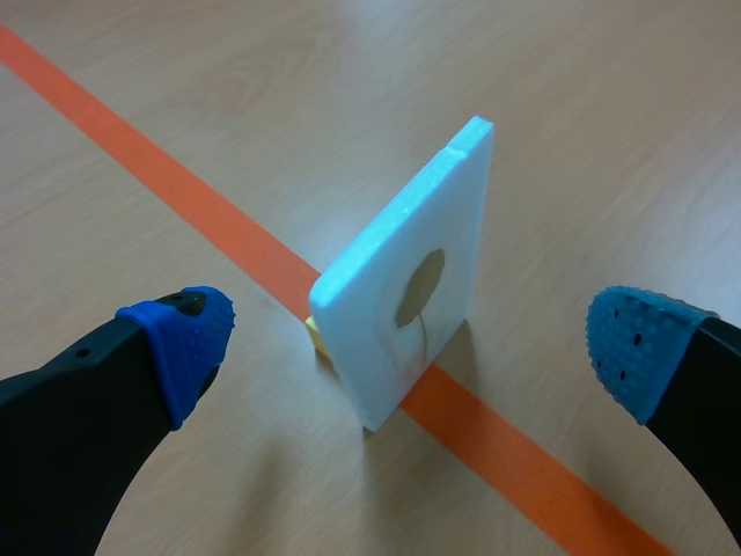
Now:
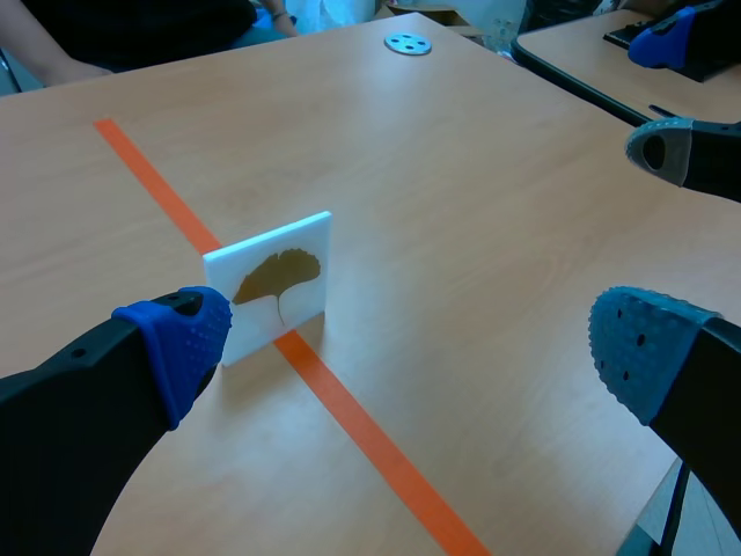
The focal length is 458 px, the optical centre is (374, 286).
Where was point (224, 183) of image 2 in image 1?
[201, 88]
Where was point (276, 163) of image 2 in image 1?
[283, 38]
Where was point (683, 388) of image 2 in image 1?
on the gripper
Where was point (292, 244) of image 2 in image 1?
moved
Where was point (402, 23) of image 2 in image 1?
out of view
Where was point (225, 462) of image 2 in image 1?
out of view
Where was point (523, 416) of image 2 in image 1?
out of view
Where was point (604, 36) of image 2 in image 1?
out of view
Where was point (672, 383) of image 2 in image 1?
on the gripper
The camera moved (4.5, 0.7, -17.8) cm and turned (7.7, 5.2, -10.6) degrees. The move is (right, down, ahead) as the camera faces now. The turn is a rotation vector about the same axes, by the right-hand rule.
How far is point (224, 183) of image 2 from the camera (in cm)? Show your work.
In image 1: (201, 88)
Lens distortion: small
Without the rotation = (201, 88) rotated by (-7.7, -5.2, 10.6) degrees = (196, 121)
Shift in y = 121 - 183 = -62 px
Pixels from centre = 121 - 286 = -165 px
Depth = (focal length · move down - pixels from centre · move ahead) / shift = (458 · 0.7 - (-165) · (-17.8)) / (-62) = (320.6 - 2937) / (-62) = -2616.4 / (-62) = 42.2 cm
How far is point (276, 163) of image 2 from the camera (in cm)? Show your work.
In image 1: (283, 38)
Lens distortion: small
Without the rotation = (283, 38) rotated by (-7.7, -5.2, 10.6) degrees = (286, 94)
Shift in y = 94 - 163 = -69 px
Pixels from centre = 94 - 286 = -192 px
Depth = (focal length · move down - pixels from centre · move ahead) / shift = (458 · 0.7 - (-192) · (-17.8)) / (-69) = (320.6 - 3417.6) / (-69) = -3097 / (-69) = 44.9 cm
